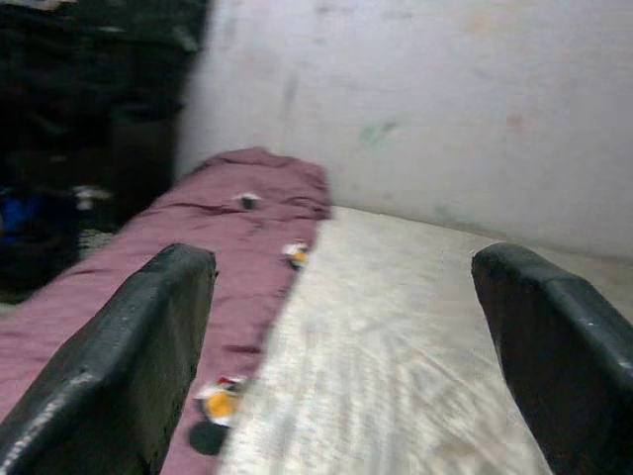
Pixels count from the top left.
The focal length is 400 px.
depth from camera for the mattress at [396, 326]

Measured from the camera, the mattress at [396, 326] is 78.8 centimeters away.

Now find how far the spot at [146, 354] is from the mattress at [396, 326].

distance from the mattress at [396, 326] to the spot at [146, 354] is roughly 76.5 centimeters

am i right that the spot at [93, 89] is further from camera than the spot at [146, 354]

Yes.

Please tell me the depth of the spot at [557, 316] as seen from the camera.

The z-distance from the camera to the spot at [557, 316] is 7.0 centimeters.

